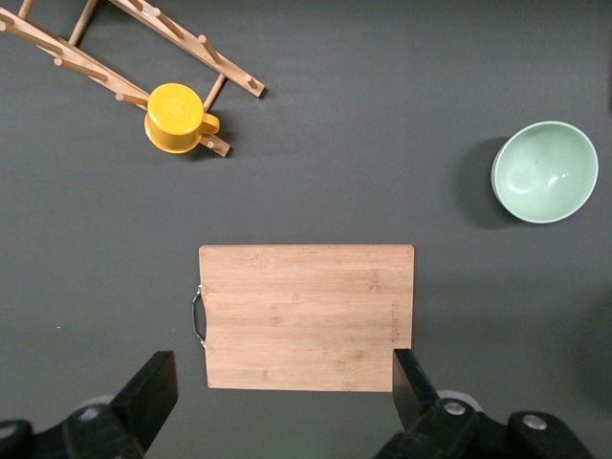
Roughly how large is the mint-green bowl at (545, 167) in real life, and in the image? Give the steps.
Real size ~ 13.1 cm
Edge pixels: (511, 137), (579, 205)
Size in the image = sqrt((579 - 511)**2 + (205 - 137)**2) = 96 px
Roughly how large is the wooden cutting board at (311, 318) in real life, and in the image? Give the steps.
Real size ~ 32.3 cm
Edge pixels: (207, 318), (411, 318)
Size in the image = 411 - 207 = 204 px
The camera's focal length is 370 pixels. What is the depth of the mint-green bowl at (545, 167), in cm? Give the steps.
Depth = focal length * real size / size in the image = 370 * 13.1 / 96 = 50.5 cm
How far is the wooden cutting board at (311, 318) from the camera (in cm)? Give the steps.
Depth = focal length * real size / size in the image = 370 * 32.3 / 204 = 58.6 cm
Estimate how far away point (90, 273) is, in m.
0.60
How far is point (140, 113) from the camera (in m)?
0.56
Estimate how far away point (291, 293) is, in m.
0.58
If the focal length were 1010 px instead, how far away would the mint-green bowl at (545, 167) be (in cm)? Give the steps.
Depth = focal length * real size / size in the image = 1010 * 13.1 / 96 = 137.8 cm
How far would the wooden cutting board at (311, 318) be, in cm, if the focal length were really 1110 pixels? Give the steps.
Depth = focal length * real size / size in the image = 1110 * 32.3 / 204 = 175.8 cm
